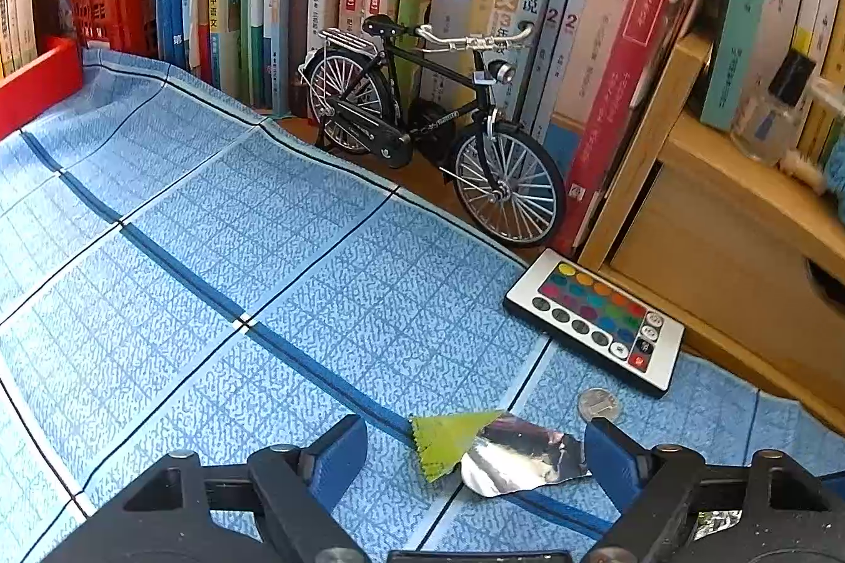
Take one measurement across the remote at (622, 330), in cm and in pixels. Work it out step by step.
Physical size ~ 8.3 cm
Edge pixels: (525, 273), (675, 362)
Size in pixels = sqrt((675 - 525)**2 + (362 - 273)**2) = 174 px
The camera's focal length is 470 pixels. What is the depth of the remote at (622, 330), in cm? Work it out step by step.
Distance from the camera = focal length * physical size / size in pixels = 470 * 8.3 / 174 = 22.4 cm
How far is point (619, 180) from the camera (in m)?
0.195
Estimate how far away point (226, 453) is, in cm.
14.4
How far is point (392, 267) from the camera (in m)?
0.212
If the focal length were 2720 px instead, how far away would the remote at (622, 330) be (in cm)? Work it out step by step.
Distance from the camera = focal length * physical size / size in pixels = 2720 * 8.3 / 174 = 129.7 cm
